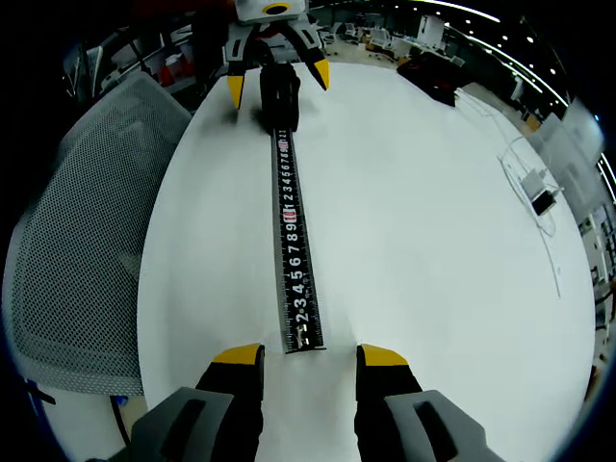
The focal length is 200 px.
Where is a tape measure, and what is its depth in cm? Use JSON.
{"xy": [302, 334], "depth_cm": 12.3}
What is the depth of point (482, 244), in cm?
16.1
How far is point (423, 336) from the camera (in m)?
0.13
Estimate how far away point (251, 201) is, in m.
0.18
